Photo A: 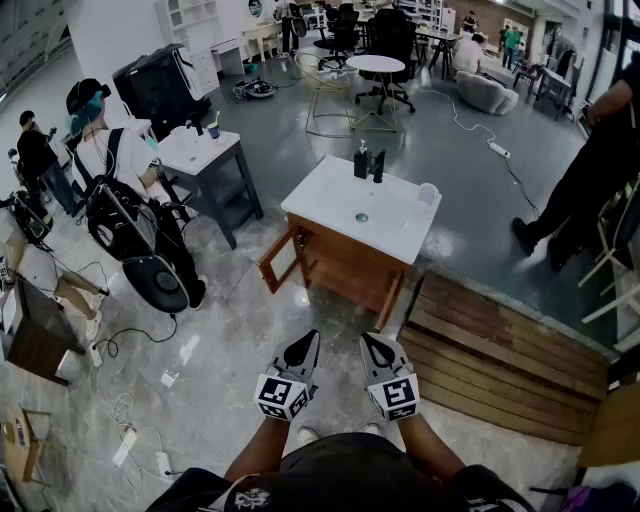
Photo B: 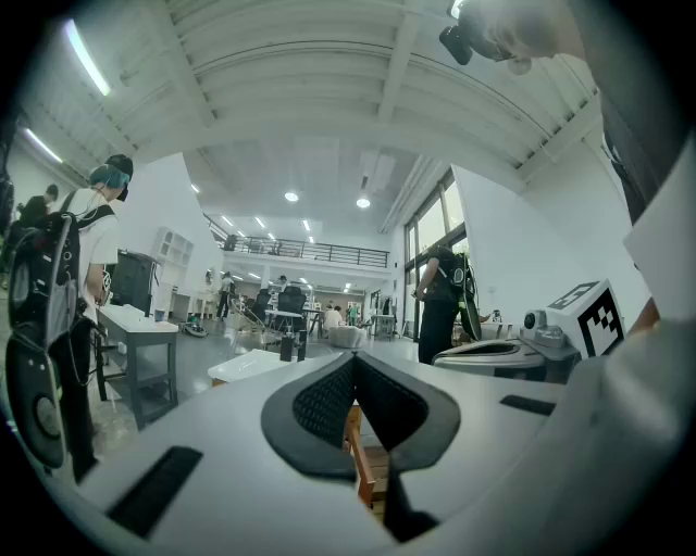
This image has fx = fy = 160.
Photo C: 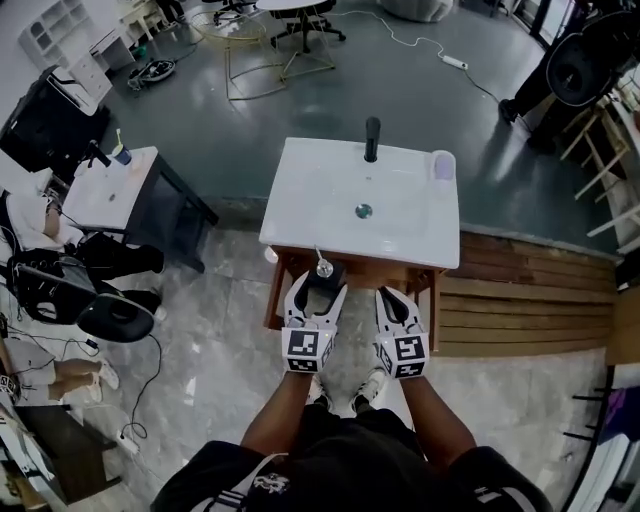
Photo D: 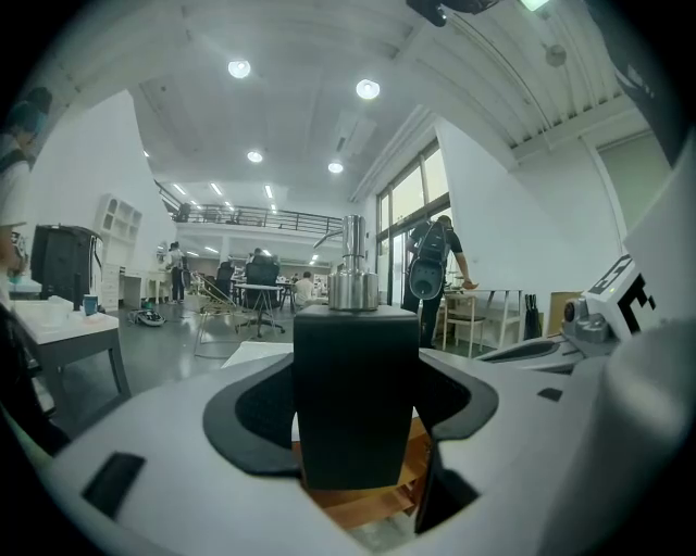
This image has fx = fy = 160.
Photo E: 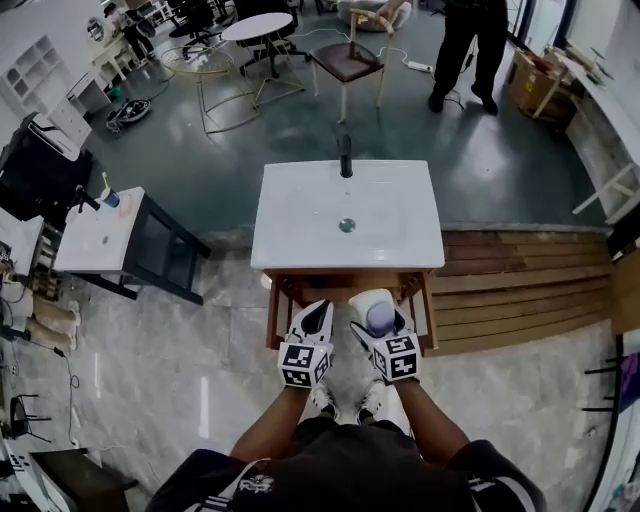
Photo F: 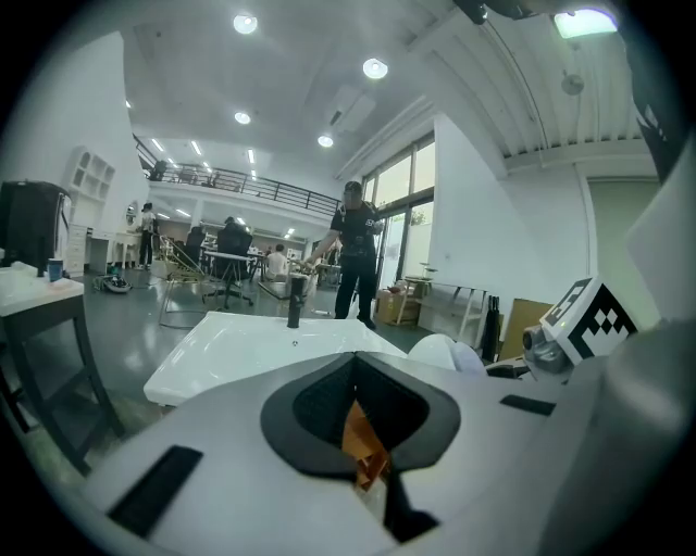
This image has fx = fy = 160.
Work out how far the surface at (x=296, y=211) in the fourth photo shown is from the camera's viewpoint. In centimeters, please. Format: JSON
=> {"value_cm": 643}
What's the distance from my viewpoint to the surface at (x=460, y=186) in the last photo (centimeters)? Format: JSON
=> {"value_cm": 227}
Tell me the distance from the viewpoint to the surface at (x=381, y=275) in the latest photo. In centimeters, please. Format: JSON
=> {"value_cm": 441}
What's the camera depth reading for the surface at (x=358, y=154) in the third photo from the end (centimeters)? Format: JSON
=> {"value_cm": 478}
